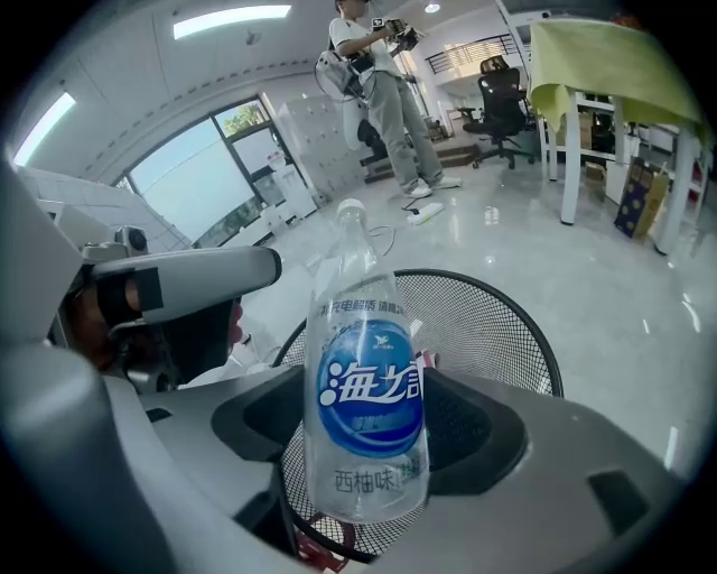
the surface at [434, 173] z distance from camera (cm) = 105.8
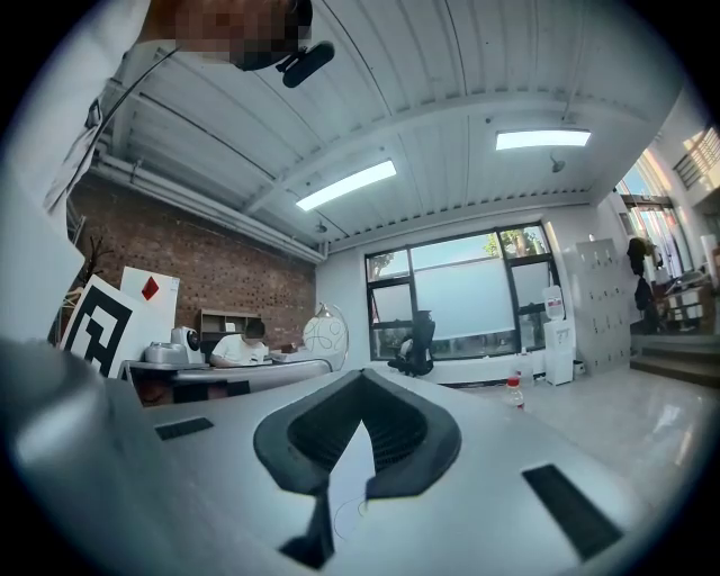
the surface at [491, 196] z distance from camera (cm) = 211.0
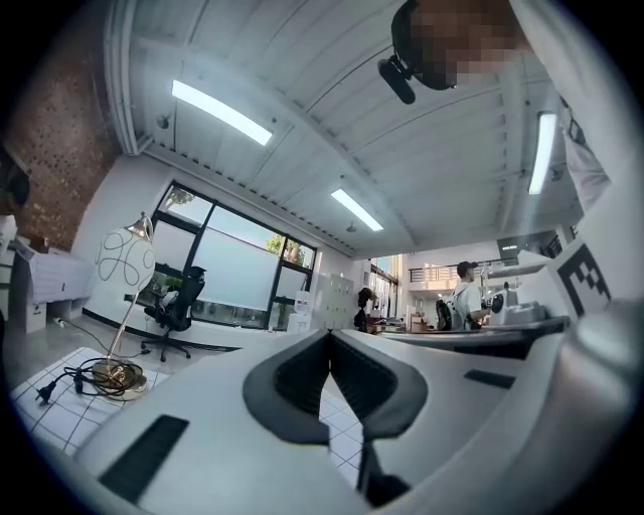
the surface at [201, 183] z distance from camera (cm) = 212.2
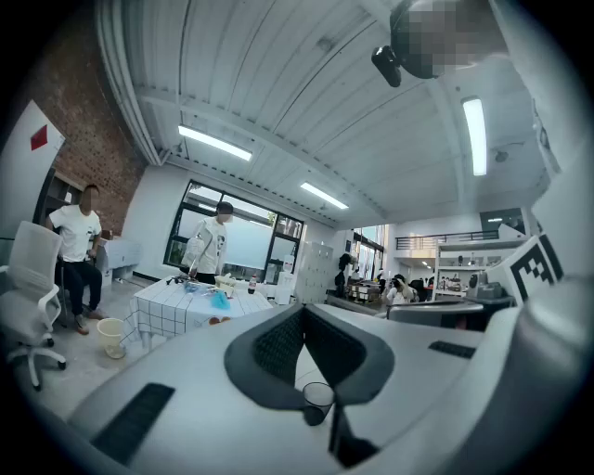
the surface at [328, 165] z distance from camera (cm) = 227.0
